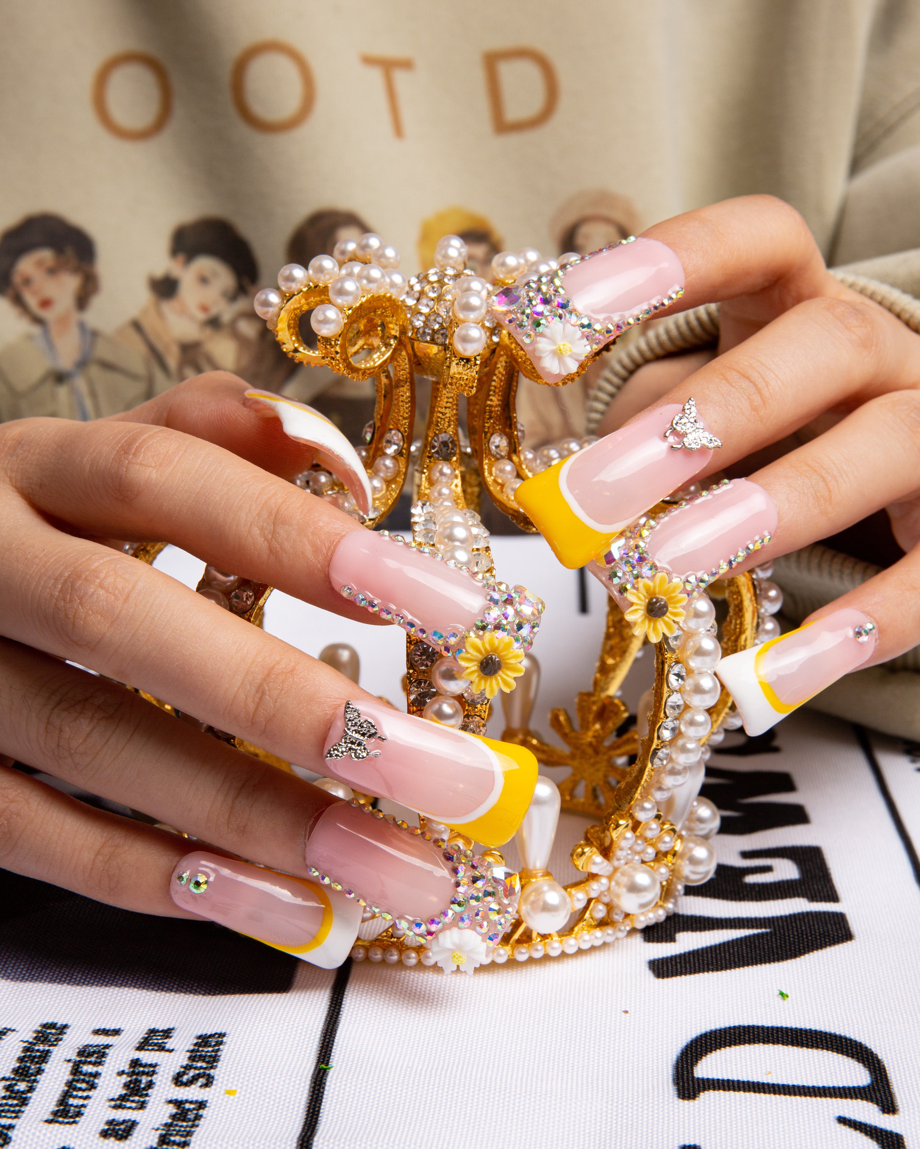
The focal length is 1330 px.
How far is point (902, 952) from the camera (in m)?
0.18
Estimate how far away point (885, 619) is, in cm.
19.0
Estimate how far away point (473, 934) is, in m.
0.17
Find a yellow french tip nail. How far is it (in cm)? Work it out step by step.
Position in the image: (506, 799)
Edges: (485, 845), (523, 746)
Span in the image = sqrt((523 - 485)^2 + (845 - 746)^2) = 106 px
Real span: about 1.3 cm
Depth = focal length * real span / span in the image = 1330 * 1.3 / 106 = 16.3 cm
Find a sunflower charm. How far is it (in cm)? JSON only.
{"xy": [655, 607], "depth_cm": 17.5}
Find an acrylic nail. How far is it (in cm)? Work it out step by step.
Position in the image: (432, 770)
Edges: (329, 731), (529, 804)
Span in the image = sqrt((529 - 329)^2 + (804 - 731)^2) = 213 px
Real span: about 2.6 cm
Depth = focal length * real span / span in the image = 1330 * 2.6 / 213 = 16.2 cm
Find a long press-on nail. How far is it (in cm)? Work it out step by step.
Position in the image: (409, 873)
Edges: (308, 834), (513, 915)
Span in the image = sqrt((513 - 308)^2 + (915 - 834)^2) = 220 px
Real span: about 2.8 cm
Depth = focal length * real span / span in the image = 1330 * 2.8 / 220 = 16.9 cm
